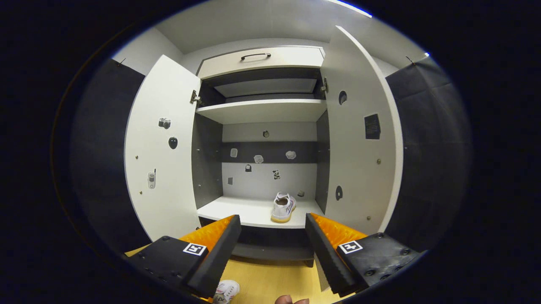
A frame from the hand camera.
(1) What depth does the camera see the point at <230, 126> at, in millimeters? A rough figure will do. Just the number.
Solution: 705
(2) I'd like the distance from the camera to the point at <369, 131>. Measure in millimeters. A rough figure will do. Just the number.
Solution: 166
(3) Tell me how far into the scene the point at <273, 114> sits, measured from the camera. Measure in millimeters. A rough figure will do. Just the number.
Solution: 533
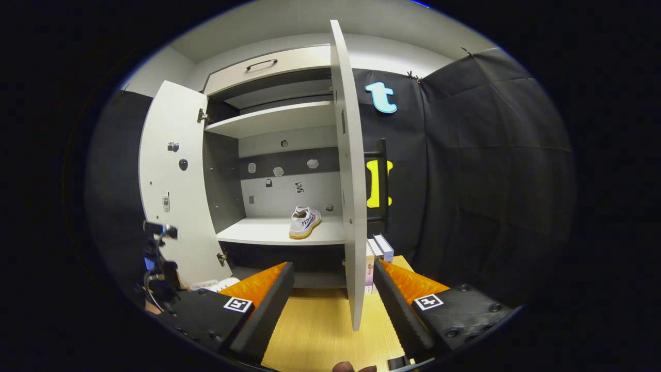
(4) What depth does the camera see the point at <252, 156> at, in millimeters? A rough figure will do. Just the number.
Solution: 714
(5) I'd like the distance from the camera to the point at <330, 149>. Measure in millimeters. A rough figure will do. Just the number.
Solution: 709
(6) Tell me how far into the scene the point at <221, 115> sits, measured from the camera. Measure in millimeters. A rough figure will do. Just the number.
Solution: 501
